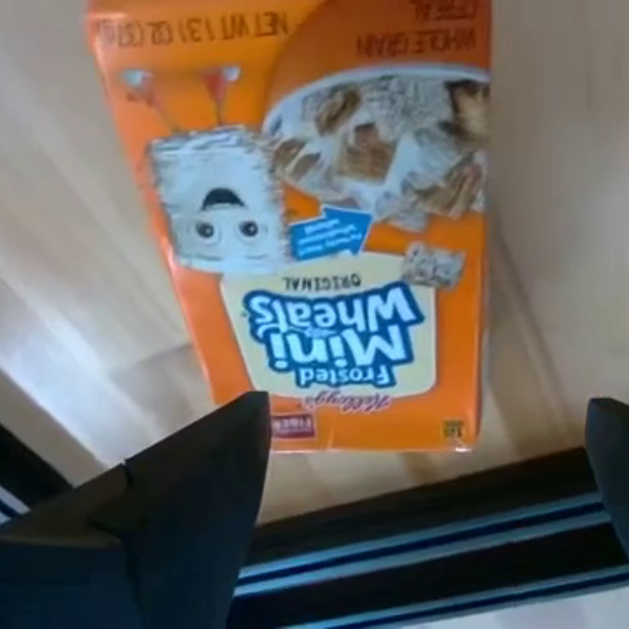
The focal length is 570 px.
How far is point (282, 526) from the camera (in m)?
0.27
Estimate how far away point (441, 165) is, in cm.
11.8
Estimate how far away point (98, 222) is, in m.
0.18
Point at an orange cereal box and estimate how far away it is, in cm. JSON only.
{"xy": [297, 105], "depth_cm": 11.3}
